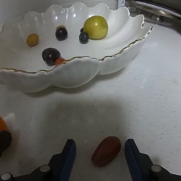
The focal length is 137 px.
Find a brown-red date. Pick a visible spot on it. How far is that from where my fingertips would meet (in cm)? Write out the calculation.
Where the fingertips would meet: at (101, 142), depth: about 12.9 cm
Brown-red date: at (106, 154), depth: about 11.2 cm
Ahead = object depth - fingertip depth = 11.2 - 12.9 = -1.7 cm
Right of the fingertips: about 0.4 cm
Down from the fingertips: about 0.6 cm
Distance = sqrt(ahead^2 + right^2 + down^2) = sqrt((-1.7)^2 + 0.4^2 + 0.6^2) = 1.8 cm
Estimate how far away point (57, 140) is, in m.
0.131
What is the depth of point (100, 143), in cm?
12.0
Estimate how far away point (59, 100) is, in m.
0.164
